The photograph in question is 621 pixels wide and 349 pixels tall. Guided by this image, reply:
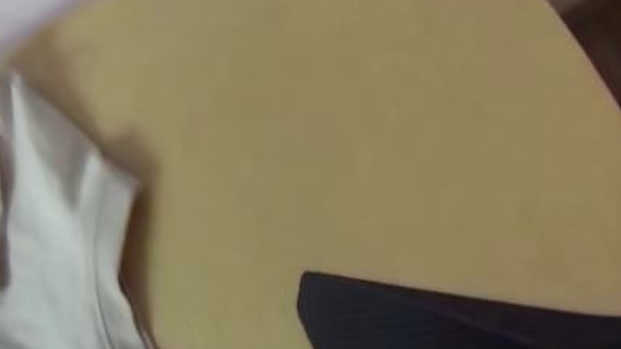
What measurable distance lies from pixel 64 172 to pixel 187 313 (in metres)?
0.129

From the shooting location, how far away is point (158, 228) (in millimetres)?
325

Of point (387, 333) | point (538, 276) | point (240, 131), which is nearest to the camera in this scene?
point (387, 333)

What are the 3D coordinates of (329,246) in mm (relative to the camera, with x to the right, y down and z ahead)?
(12, 41, 314)

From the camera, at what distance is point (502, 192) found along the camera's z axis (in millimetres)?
313

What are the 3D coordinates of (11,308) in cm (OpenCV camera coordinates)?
(-19.1, 9.3, 31.5)

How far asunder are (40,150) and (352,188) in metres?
0.212

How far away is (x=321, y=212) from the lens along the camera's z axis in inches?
12.58

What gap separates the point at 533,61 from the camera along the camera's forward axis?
333mm

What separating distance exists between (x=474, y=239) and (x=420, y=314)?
24.5 centimetres

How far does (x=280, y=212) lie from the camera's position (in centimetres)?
32.1

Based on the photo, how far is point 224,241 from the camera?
31.9 cm

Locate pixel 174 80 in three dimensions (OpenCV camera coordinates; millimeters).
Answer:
(-89, -63, 353)

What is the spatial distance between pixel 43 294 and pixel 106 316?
0.047 m

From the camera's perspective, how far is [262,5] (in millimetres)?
362

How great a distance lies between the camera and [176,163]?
1.103ft

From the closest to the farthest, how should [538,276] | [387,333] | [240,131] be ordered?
[387,333] → [538,276] → [240,131]

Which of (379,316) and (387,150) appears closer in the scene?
(379,316)

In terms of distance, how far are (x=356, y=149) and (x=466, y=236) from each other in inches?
3.30

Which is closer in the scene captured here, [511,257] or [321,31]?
[511,257]

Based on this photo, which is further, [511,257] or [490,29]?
[490,29]

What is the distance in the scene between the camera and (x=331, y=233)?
1.034 ft

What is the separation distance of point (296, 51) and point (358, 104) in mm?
55
